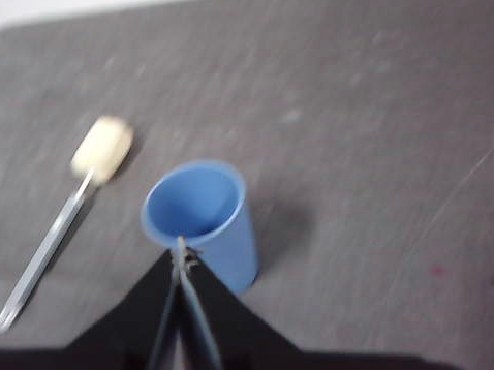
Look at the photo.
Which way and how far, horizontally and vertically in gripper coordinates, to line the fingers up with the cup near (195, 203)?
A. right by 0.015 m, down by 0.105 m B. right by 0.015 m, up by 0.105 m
A
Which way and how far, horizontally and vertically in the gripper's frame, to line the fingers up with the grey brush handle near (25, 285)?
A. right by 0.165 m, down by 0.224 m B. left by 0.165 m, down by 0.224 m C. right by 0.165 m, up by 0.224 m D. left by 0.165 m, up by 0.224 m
B
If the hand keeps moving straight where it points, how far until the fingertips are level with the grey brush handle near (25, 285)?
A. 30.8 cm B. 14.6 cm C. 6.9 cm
A
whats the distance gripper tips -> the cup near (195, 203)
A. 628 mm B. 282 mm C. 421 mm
B
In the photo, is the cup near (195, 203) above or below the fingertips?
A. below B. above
B
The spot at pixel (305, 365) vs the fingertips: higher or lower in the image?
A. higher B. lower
B
